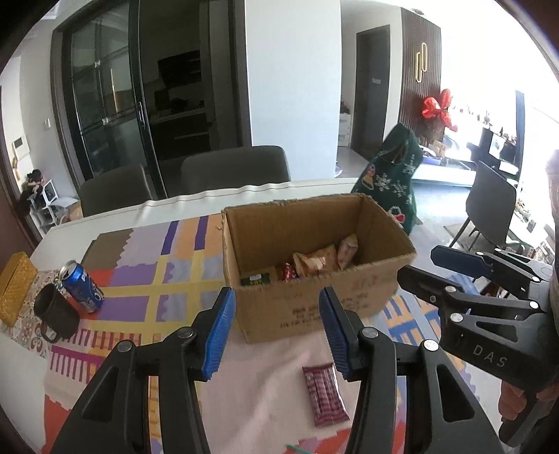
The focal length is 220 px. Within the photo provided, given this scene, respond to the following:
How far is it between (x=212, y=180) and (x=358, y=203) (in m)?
0.512

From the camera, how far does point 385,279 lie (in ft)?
0.796

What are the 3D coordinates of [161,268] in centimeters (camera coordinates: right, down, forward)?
(-25.2, 6.8, 41.9)

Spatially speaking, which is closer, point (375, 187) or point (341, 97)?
point (375, 187)

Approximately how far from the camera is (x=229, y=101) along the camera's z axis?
123.3cm

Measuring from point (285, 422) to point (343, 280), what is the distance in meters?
0.206

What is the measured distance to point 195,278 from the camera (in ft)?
1.309

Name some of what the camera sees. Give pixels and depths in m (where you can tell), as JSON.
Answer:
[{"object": "open cardboard box", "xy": [314, 300]}, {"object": "dark red striped snack packet", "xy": [324, 394], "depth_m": 0.226}, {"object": "blue soda can", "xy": [81, 286]}, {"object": "yellow box", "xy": [15, 286]}, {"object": "green knitted bag", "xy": [388, 182], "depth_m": 0.397}, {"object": "dark mug", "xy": [56, 312]}]

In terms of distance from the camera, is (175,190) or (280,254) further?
(175,190)

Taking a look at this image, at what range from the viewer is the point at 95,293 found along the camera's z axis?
315 mm

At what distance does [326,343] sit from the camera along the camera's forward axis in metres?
0.294

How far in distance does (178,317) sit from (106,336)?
0.166 meters

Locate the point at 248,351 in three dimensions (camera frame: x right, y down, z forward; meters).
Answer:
(-0.042, 0.171, 0.288)

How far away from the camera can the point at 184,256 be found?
446mm

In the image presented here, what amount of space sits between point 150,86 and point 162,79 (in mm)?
240

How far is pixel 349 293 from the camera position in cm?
24.2

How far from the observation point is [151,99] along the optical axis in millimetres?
2560

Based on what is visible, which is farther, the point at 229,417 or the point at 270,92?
the point at 270,92
